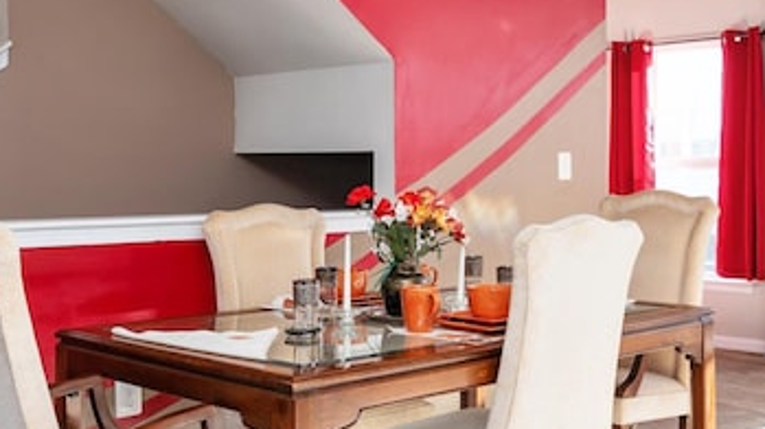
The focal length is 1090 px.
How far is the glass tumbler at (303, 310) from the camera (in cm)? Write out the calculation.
Endpoints: (307, 277), (302, 336)
Real size ≈ 14.2 cm
Size in the image = √((307 - 302)² + (336 - 277)²) = 59 px
Depth = focal length × real size / size in the image = 1090 × 14.2 / 59 = 262.3 cm
